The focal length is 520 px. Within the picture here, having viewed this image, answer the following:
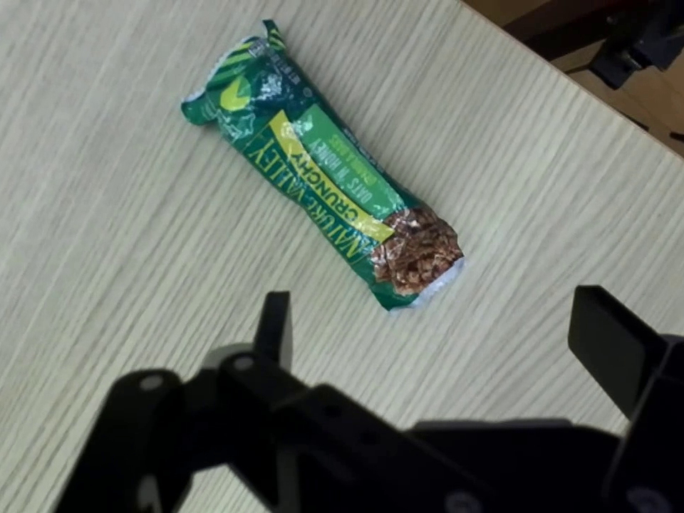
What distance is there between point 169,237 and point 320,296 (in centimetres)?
7.4

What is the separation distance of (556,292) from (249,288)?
149 millimetres

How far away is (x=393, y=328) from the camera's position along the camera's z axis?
252 mm

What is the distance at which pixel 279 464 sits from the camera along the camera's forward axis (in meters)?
0.097

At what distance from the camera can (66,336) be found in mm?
237

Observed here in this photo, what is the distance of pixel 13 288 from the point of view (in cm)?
22.9

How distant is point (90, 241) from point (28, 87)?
68 mm

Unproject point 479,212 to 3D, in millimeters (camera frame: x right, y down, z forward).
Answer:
(64, -20, 243)

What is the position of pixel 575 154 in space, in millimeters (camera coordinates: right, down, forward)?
(108, -47, 241)

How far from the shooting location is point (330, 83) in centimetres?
22.4

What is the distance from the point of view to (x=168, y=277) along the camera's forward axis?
0.773ft

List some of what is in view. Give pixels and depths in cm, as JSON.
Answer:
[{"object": "bench", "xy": [87, 284], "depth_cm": 23.2}, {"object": "shiny green wrapper", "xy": [254, 99], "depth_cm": 19.8}, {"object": "granola bar", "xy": [323, 172], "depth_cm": 20.4}]

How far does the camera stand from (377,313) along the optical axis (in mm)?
249

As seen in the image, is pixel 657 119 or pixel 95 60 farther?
pixel 657 119

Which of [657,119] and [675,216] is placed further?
[657,119]

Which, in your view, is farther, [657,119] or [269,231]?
[657,119]

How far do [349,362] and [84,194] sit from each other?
0.468 feet

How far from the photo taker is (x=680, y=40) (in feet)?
0.866
